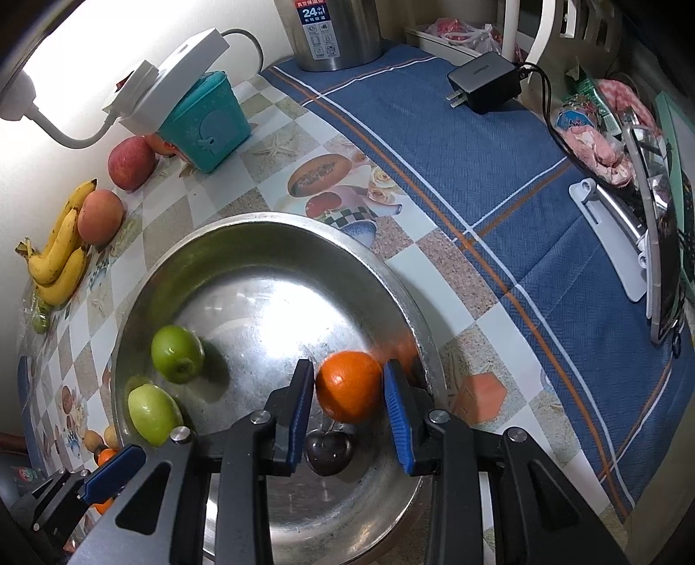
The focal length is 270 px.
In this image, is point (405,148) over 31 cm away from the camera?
no
